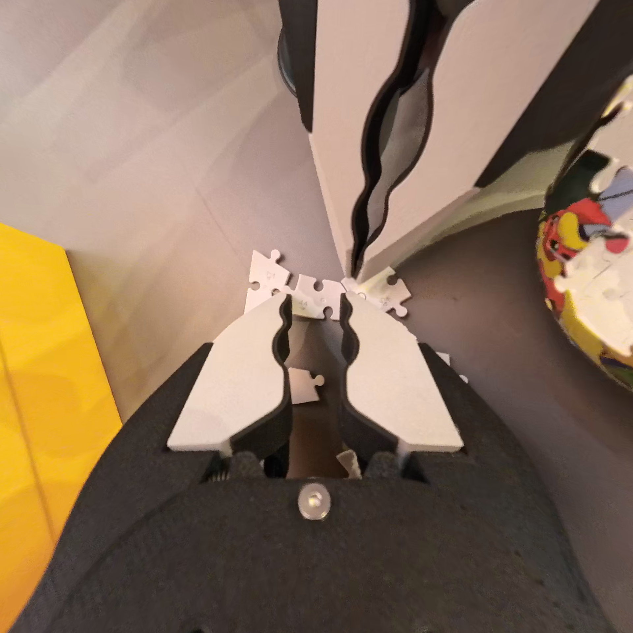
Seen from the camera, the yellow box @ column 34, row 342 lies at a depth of 134 mm.
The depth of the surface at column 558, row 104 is 62 mm.
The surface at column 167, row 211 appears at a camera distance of 169 mm.
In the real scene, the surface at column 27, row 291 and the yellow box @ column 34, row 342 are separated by 30 mm, point to point.
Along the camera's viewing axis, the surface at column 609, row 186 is 67 mm out.
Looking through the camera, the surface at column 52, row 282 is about 158 mm away.
